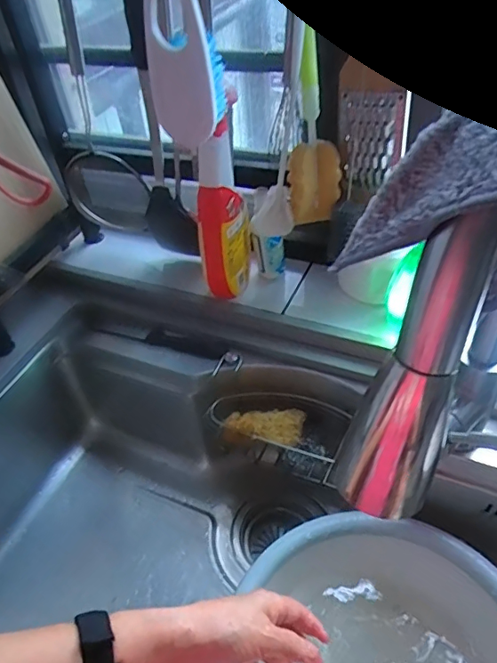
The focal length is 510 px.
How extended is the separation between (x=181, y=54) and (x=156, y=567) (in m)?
0.624

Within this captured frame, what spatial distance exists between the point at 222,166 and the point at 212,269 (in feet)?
0.431

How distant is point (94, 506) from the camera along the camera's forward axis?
0.757 metres

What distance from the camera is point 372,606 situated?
1.980 ft

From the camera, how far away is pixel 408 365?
0.243m

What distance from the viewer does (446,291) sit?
221 millimetres

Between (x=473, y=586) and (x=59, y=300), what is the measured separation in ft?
2.168

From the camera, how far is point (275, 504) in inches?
29.42

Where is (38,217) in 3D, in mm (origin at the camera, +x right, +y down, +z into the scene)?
(-305, -165, 730)

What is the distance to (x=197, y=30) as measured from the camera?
0.987ft

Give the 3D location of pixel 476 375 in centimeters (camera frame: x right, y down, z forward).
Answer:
(21.0, 4.1, 48.0)

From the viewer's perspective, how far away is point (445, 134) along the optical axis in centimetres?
21.3

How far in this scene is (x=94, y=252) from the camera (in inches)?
32.80

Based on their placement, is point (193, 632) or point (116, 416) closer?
point (193, 632)

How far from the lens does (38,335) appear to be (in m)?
0.729

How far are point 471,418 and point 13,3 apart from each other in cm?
74.1

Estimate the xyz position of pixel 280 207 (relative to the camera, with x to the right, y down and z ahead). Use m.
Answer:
(0.036, -0.140, 0.585)

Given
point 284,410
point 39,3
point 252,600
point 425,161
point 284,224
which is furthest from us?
point 39,3

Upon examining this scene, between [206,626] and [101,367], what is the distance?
49.8 cm

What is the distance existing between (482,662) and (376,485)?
45.3 centimetres

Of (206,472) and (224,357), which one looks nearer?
(224,357)

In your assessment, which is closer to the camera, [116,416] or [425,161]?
[425,161]

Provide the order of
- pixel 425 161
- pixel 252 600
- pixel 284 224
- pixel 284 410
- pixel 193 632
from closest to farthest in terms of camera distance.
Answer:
pixel 425 161 < pixel 193 632 < pixel 252 600 < pixel 284 224 < pixel 284 410
